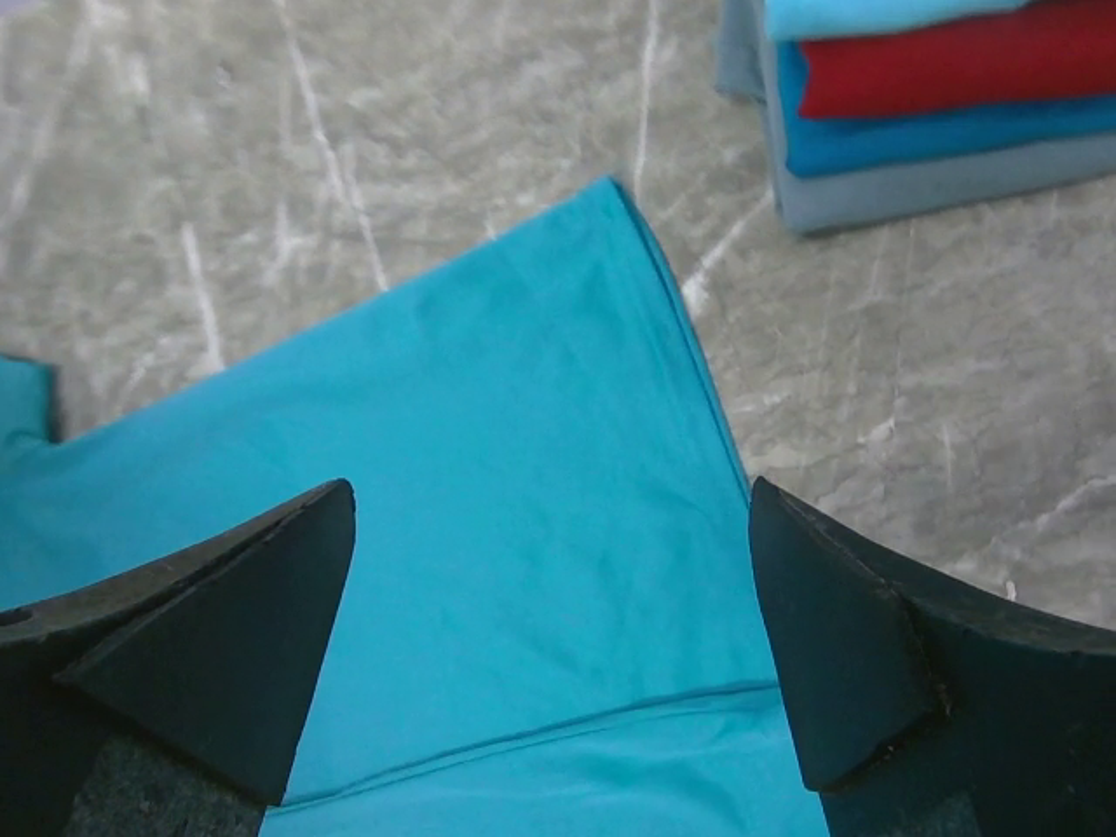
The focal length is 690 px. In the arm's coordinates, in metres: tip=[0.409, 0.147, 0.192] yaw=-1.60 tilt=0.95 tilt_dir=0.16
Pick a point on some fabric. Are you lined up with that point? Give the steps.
Fabric: at (1052, 51)
Where the gripper would land if lowered straight down: (662, 472)
Error right in the image ≈ 0.139 m
Error up in the image ≈ 0.142 m
Image right, in the arm's axes = (cos(yaw), sin(yaw)) = (cos(-1.60), sin(-1.60)) = (-0.029, -1.000)
Image up, in the arm's axes = (-sin(yaw), cos(yaw)) = (1.000, -0.029)
Move = error right · image right + error up · image up = 0.139 · (-0.029, -1.000) + 0.142 · (1.000, -0.029) = (0.138, -0.143) m
Target = tip + move = (0.409, 0.147) + (0.138, -0.143) = (0.547, 0.004) m
Distance to move = √(0.138² + (-0.143)²) = 0.199 m
Lined up (within 0.02 m)? 0.199 ≥ 0.02, so no
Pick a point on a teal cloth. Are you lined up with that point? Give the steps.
Teal cloth: at (513, 408)
Where the gripper would land if lowered straight down: (662, 472)
Error right in the image ≈ -0.073 m
Error up in the image ≈ 0.031 m
Image right, in the arm's axes = (cos(yaw), sin(yaw)) = (cos(-1.60), sin(-1.60)) = (-0.029, -1.000)
Image up, in the arm's axes = (-sin(yaw), cos(yaw)) = (1.000, -0.029)
Move = error right · image right + error up · image up = -0.073 · (-0.029, -1.000) + 0.031 · (1.000, -0.029) = (0.033, 0.072) m
Target = tip + move = (0.409, 0.147) + (0.033, 0.072) = (0.442, 0.219) m
Distance to move = √(0.033² + 0.072²) = 0.079 m
Lined up (within 0.02 m)? 0.079 ≥ 0.02, so no
